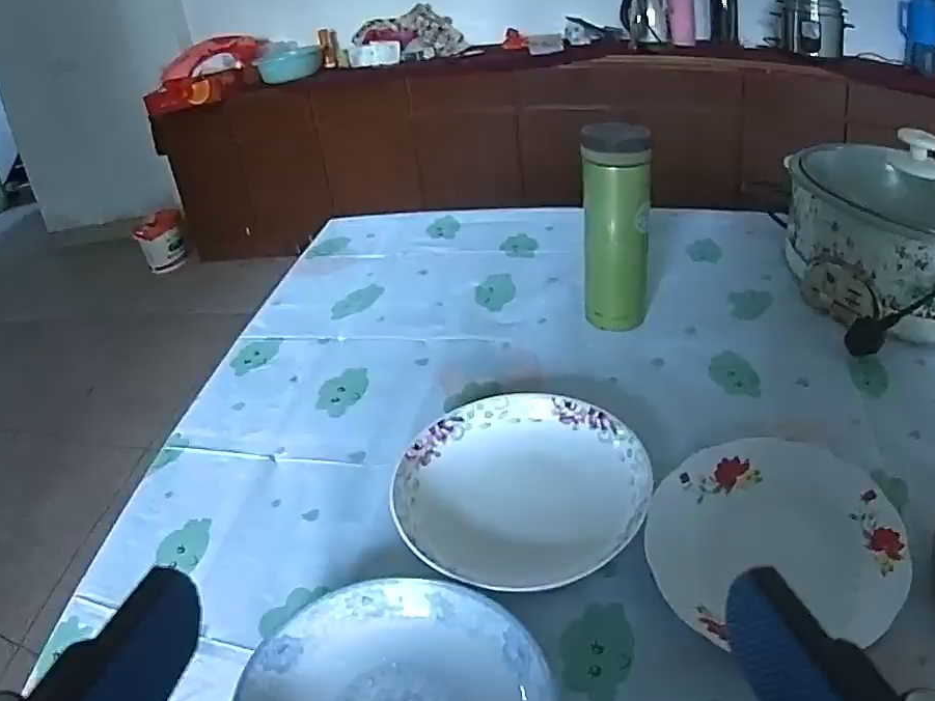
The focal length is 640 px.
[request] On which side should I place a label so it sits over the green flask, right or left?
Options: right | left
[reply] right
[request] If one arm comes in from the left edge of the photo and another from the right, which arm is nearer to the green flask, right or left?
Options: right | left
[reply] right
